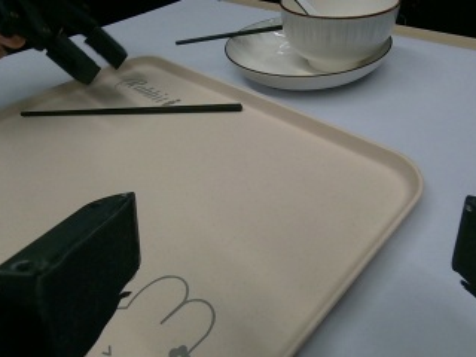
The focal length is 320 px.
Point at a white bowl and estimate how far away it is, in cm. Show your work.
Position in the image: (336, 36)
Edge pixels: (286, 35), (388, 35)
Size in the image = 388 - 286 = 102 px
True size ≈ 9.7 cm
Distance from the camera = focal length × true size / size in the image = 320 × 9.7 / 102 = 30.4 cm
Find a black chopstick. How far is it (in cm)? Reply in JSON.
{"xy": [211, 37], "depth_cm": 43.3}
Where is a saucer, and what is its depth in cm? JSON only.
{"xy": [262, 55], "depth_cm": 37.8}
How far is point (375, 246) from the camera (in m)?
0.18
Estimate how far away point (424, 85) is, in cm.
31.5
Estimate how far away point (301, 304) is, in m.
0.17
